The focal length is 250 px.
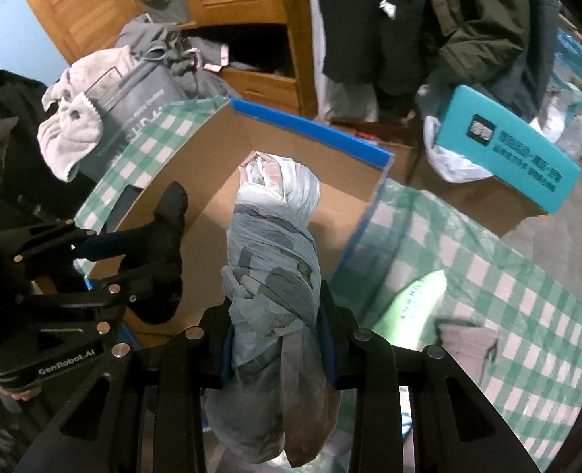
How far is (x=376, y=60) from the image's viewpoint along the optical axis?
15.97 inches

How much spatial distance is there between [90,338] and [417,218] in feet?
1.107

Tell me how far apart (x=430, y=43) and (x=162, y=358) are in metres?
0.641

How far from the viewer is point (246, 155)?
0.383m

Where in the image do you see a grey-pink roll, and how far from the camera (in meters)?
(466, 343), 0.196 meters

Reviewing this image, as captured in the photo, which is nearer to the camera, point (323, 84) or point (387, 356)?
point (387, 356)

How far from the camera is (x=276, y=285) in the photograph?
0.306ft

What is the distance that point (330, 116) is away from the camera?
0.700m

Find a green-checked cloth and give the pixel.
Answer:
(490, 287)

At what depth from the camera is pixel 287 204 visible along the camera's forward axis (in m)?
0.112

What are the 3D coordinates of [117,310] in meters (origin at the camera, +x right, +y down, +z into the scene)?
(-0.089, 0.040, 0.101)

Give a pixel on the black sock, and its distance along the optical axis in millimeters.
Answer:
[164, 242], 144 millimeters

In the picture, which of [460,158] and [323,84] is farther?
[323,84]

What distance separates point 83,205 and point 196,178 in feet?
1.120

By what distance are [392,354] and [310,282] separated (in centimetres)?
4.5

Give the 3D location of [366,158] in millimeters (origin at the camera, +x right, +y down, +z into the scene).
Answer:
(80, -81, 241)

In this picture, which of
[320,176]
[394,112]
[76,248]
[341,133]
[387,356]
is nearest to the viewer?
[387,356]

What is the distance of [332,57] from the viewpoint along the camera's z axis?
1.400ft

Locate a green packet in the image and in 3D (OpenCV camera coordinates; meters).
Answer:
[417, 303], at (0.149, 0.079, 0.258)

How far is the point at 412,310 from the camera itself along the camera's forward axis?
25.7cm

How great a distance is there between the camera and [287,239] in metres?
0.105
